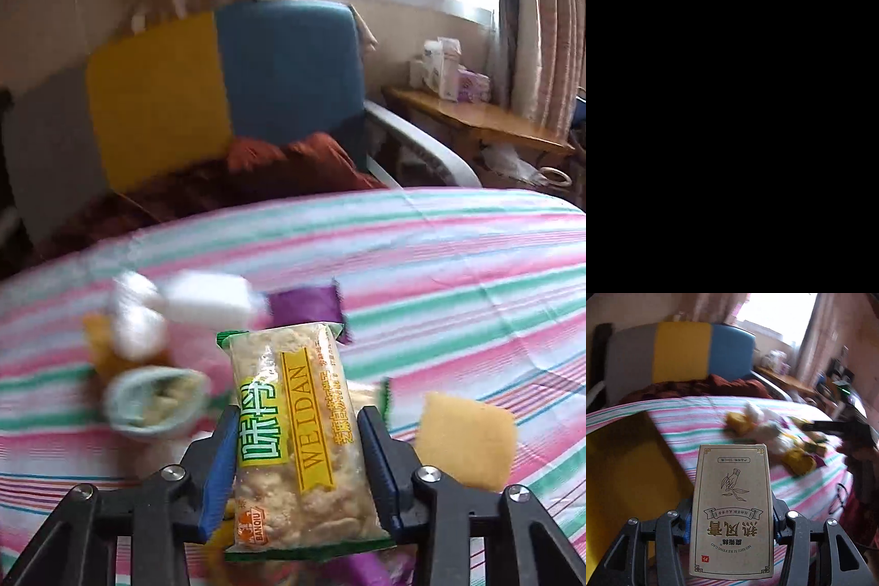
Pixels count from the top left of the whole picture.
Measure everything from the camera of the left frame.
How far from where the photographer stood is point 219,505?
7.0cm

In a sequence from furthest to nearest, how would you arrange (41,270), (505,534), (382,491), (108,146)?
(108,146)
(41,270)
(382,491)
(505,534)

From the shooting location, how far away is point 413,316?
0.259 metres

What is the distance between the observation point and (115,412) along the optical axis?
140 mm

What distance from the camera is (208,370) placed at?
0.203m

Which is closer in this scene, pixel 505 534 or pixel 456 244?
pixel 505 534

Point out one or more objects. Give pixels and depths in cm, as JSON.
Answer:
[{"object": "yellow sponge", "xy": [467, 442], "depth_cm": 14.6}, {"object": "yellow label", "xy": [302, 432], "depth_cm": 9.9}, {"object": "white foam block", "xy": [205, 296], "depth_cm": 20.1}, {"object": "purple packet", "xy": [306, 304], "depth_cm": 24.1}]

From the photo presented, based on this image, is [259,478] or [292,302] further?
[292,302]

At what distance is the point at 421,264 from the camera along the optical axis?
30.2 cm

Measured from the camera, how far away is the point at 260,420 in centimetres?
10.4

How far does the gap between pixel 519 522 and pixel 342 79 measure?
0.942 metres

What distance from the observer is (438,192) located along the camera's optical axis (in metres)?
0.407

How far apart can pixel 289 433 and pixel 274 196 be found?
410 mm

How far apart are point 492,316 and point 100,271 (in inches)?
17.24

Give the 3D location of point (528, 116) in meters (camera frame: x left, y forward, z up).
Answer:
(-0.961, 0.886, 0.777)

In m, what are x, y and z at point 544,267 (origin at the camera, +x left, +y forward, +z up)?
(-0.305, 0.294, 0.041)

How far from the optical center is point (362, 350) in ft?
0.785

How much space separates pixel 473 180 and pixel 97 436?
2.166ft
